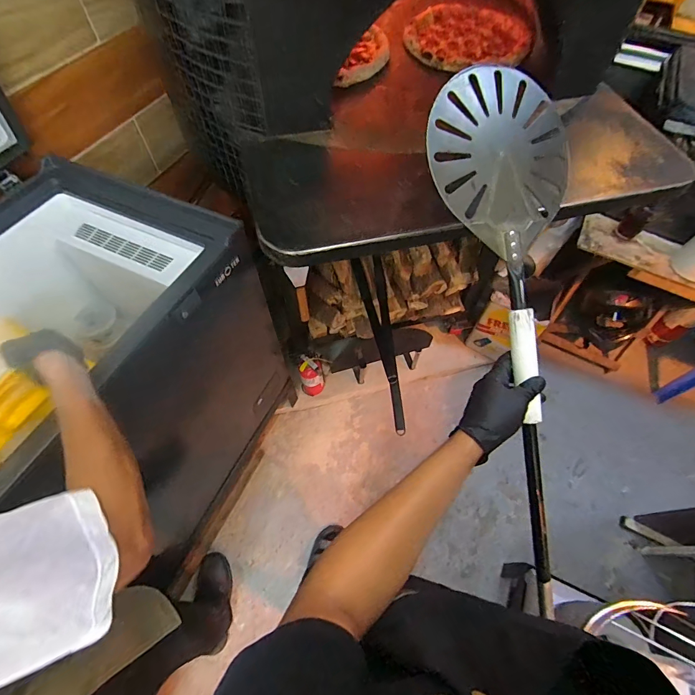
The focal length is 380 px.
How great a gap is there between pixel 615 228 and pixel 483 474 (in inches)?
38.32

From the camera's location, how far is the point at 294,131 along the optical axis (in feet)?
2.300

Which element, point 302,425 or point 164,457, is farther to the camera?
point 302,425

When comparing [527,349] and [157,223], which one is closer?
[527,349]

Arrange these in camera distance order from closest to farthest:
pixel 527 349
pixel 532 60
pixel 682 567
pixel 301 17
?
pixel 527 349 < pixel 301 17 < pixel 532 60 < pixel 682 567

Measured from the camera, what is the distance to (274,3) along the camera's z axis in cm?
56.4

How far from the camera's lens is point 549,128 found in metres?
0.515

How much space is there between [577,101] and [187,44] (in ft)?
2.557

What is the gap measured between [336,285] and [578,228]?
92.1 cm

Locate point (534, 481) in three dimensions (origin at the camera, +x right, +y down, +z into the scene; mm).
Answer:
(263, 189, 535)

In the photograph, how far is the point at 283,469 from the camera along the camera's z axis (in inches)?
60.04

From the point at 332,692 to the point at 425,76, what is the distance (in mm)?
1018

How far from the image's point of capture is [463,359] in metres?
1.651

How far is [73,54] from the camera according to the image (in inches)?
40.66

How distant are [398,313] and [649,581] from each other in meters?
1.352

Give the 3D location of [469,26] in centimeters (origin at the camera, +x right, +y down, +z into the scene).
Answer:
(29.6, -78.1, 92.4)

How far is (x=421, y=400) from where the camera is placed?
1.672 m

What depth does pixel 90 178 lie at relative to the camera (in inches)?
36.75

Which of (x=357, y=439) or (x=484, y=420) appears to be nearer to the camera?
(x=484, y=420)

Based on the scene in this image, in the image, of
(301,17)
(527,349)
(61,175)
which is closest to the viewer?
(527,349)

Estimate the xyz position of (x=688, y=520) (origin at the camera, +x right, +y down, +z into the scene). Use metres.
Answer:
(1.139, 0.579, 1.269)

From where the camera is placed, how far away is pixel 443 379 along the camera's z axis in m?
1.678

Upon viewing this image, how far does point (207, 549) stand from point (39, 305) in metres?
0.959
